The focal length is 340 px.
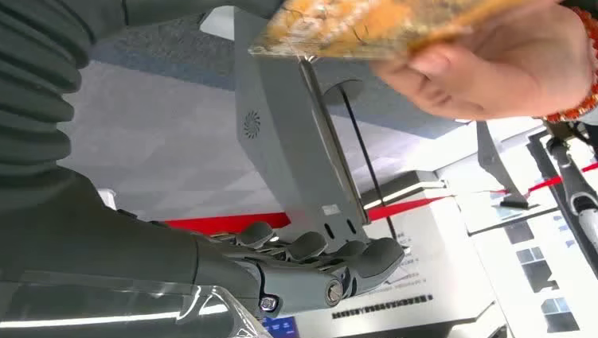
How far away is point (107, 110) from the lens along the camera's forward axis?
1800 millimetres

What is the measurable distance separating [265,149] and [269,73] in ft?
0.96

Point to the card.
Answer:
[391, 10]

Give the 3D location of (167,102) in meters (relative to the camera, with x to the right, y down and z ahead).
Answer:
(-0.727, -0.370, 1.892)

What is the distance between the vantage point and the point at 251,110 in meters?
1.20

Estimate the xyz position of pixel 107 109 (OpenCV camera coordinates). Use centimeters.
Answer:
(-100.2, -31.2, 177.7)

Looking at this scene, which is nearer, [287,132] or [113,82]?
[287,132]

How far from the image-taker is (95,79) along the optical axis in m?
1.55

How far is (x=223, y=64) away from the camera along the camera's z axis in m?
1.72

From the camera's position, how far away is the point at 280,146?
1.07 metres

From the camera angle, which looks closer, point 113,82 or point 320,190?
point 320,190

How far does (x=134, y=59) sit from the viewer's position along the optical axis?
1.50 metres

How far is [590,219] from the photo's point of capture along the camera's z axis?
1547 millimetres

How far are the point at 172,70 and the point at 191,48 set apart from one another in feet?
0.55

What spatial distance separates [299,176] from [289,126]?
191 mm

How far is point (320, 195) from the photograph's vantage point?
105.9 centimetres

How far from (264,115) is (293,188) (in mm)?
275
